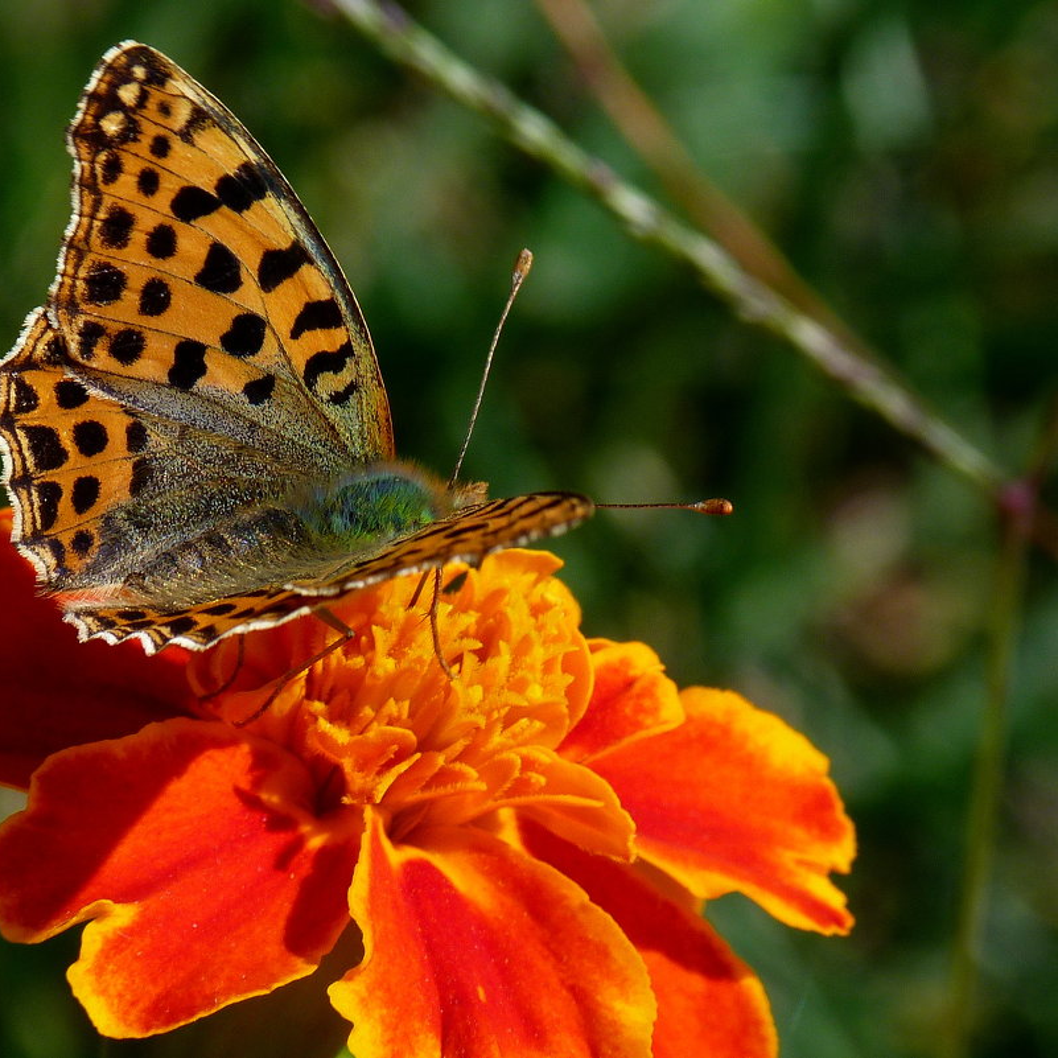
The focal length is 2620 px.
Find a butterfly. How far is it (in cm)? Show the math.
Location: (209, 391)
Edges: (86, 87), (300, 614)
Size in the image = sqrt((300 - 86)^2 + (614 - 87)^2) = 569 px
Real size: about 2.8 cm
Depth = focal length * real size / size in the image = 2620 * 2.8 / 569 = 12.9 cm
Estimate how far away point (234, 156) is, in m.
0.126
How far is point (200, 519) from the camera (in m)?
0.131
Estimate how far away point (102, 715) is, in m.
0.120
